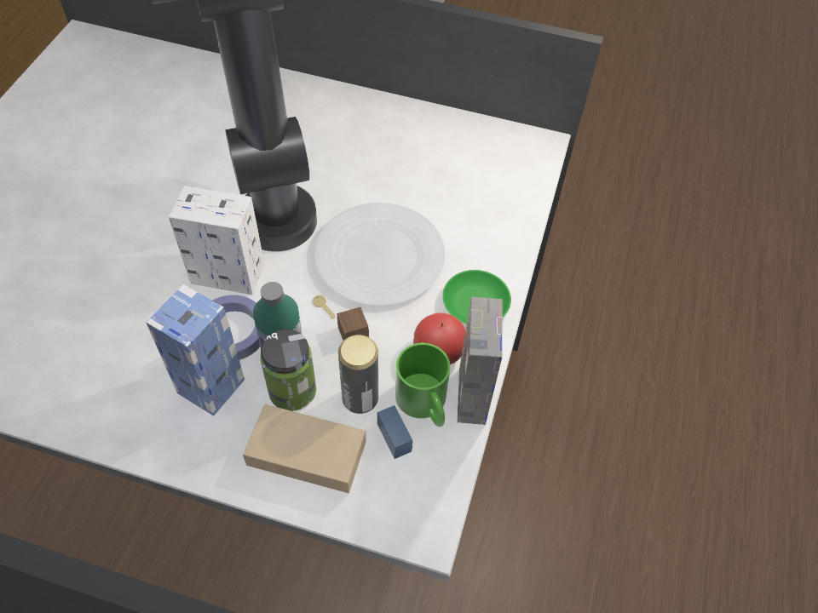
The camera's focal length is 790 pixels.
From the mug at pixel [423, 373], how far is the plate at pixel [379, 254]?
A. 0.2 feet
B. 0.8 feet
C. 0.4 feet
B.
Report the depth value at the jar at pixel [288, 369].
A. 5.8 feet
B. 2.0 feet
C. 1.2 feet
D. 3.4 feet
D.
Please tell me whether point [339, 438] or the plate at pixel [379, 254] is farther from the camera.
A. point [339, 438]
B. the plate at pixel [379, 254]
B.
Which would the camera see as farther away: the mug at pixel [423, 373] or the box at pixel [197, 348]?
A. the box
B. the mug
B.
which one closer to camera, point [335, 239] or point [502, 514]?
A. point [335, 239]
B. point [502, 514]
A.
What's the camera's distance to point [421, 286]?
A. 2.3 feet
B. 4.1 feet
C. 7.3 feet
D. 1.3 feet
B.
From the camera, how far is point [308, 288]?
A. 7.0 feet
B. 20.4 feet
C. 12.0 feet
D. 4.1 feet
D.
